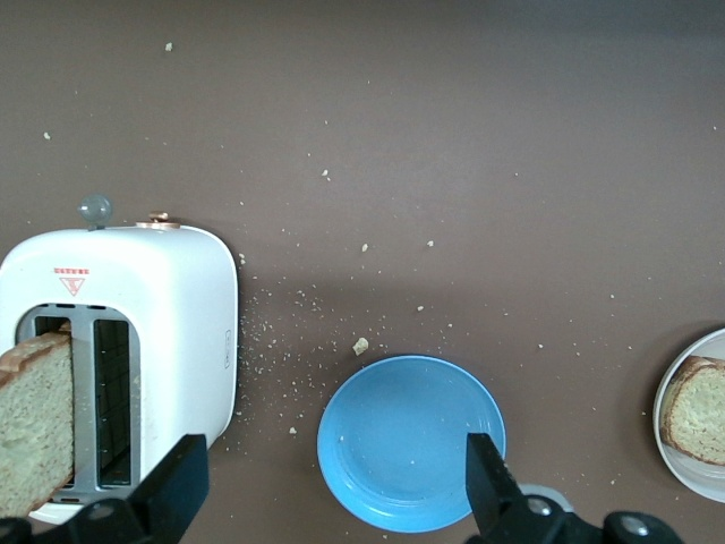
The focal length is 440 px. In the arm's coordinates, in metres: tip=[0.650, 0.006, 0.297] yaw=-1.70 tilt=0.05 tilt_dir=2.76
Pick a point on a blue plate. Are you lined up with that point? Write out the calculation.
Blue plate: pixel (397, 424)
Where the gripper would land: (360, 295)
Error right in the image ~ 0.036 m
Error up in the image ~ -0.140 m
Image right, in the arm's axes = (cos(yaw), sin(yaw)) = (cos(-1.70), sin(-1.70)) = (-0.129, -0.992)
Image up, in the arm's axes = (-sin(yaw), cos(yaw)) = (0.992, -0.129)
Move = error right * image right + error up * image up = 0.036 * (-0.129, -0.992) + (-0.140) * (0.992, -0.129) = (-0.144, -0.018) m
Goal = tip + move = (0.650, 0.006) + (-0.144, -0.018) = (0.506, -0.012) m
Distance to move = sqrt((-0.144)**2 + (-0.018)**2) = 0.145 m
Lined up (within 0.02 m)? 0.145 >= 0.02, so no
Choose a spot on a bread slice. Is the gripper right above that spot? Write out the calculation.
Bread slice: pixel (36, 371)
Where the gripper would land: (360, 295)
Error right in the image ~ -0.203 m
Error up in the image ~ -0.010 m
Image right, in the arm's axes = (cos(yaw), sin(yaw)) = (cos(-1.70), sin(-1.70)) = (-0.129, -0.992)
Image up, in the arm's axes = (-sin(yaw), cos(yaw)) = (0.992, -0.129)
Move = error right * image right + error up * image up = -0.203 * (-0.129, -0.992) + (-0.010) * (0.992, -0.129) = (0.016, 0.203) m
Goal = tip + move = (0.650, 0.006) + (0.016, 0.203) = (0.666, 0.209) m
Distance to move = sqrt(0.016**2 + 0.203**2) = 0.204 m
Lined up (within 0.02 m)? 0.204 >= 0.02, so no
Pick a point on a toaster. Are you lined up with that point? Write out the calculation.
Toaster: pixel (147, 291)
Where the gripper would land: (360, 295)
Error right in the image ~ -0.143 m
Error up in the image ~ 0.035 m
Image right, in the arm's axes = (cos(yaw), sin(yaw)) = (cos(-1.70), sin(-1.70)) = (-0.129, -0.992)
Image up, in the arm's axes = (-sin(yaw), cos(yaw)) = (0.992, -0.129)
Move = error right * image right + error up * image up = -0.143 * (-0.129, -0.992) + 0.035 * (0.992, -0.129) = (0.053, 0.137) m
Goal = tip + move = (0.650, 0.006) + (0.053, 0.137) = (0.703, 0.143) m
Distance to move = sqrt(0.053**2 + 0.137**2) = 0.147 m
Lined up (within 0.02 m)? 0.147 >= 0.02, so no
